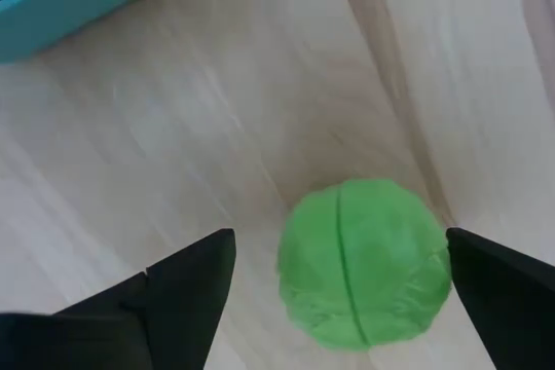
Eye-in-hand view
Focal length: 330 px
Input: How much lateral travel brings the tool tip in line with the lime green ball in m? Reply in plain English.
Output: About 0.003 metres right.
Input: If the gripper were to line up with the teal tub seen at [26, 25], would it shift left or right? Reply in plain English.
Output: I'd say left.
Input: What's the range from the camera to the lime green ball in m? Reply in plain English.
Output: Roughly 0.084 metres.
